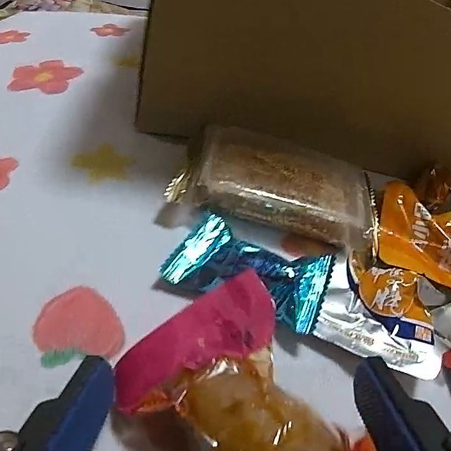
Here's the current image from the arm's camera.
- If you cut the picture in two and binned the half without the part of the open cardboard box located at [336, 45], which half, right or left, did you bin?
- Left
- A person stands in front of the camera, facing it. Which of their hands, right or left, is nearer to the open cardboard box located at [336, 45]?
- Left
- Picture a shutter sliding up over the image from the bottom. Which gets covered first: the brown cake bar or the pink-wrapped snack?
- The pink-wrapped snack
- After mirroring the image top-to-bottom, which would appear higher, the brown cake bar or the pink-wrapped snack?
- The pink-wrapped snack
